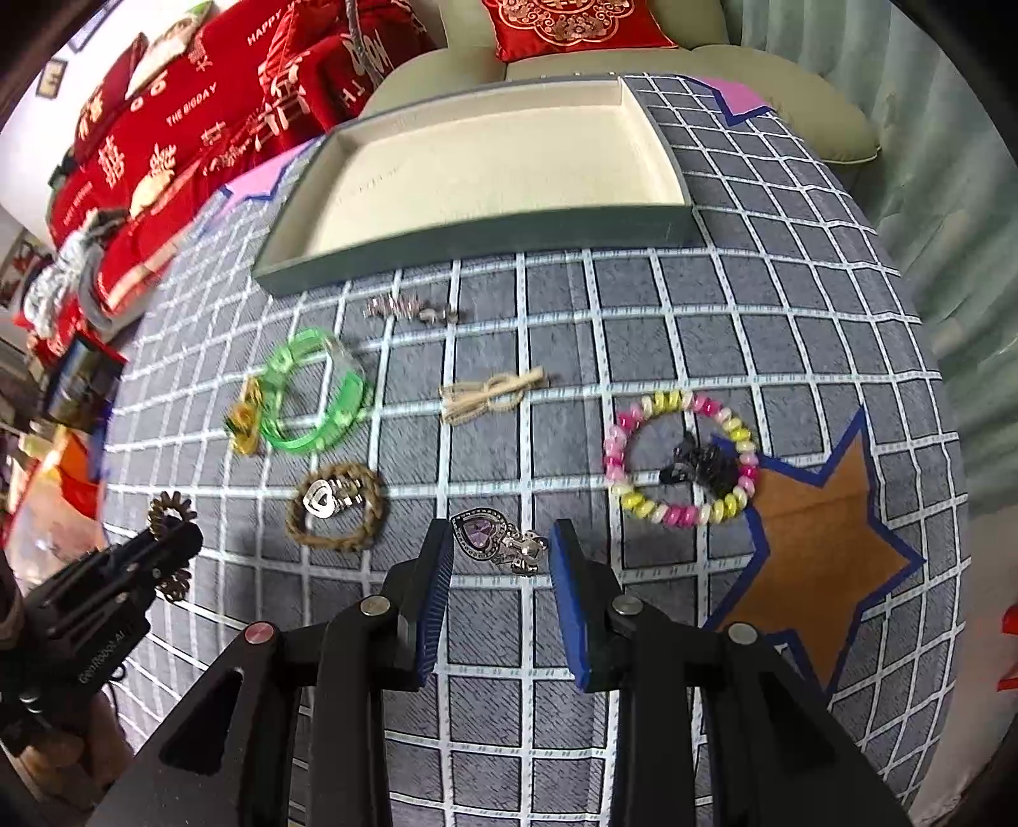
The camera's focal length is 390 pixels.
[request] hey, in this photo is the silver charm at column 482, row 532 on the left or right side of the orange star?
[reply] left
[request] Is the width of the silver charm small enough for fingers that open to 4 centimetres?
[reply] yes
